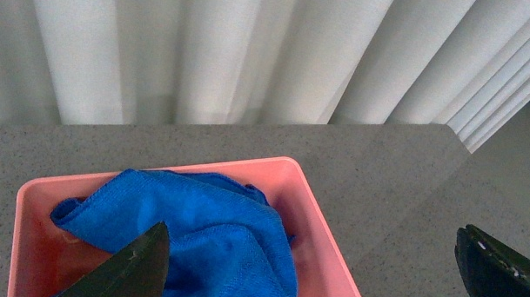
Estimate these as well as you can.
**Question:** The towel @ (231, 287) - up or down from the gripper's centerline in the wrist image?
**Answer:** down

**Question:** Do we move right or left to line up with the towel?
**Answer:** left

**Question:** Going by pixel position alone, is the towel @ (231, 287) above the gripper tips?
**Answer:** no

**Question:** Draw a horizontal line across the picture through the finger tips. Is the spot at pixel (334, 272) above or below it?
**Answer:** below

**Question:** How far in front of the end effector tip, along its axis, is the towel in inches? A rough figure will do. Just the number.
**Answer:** 4

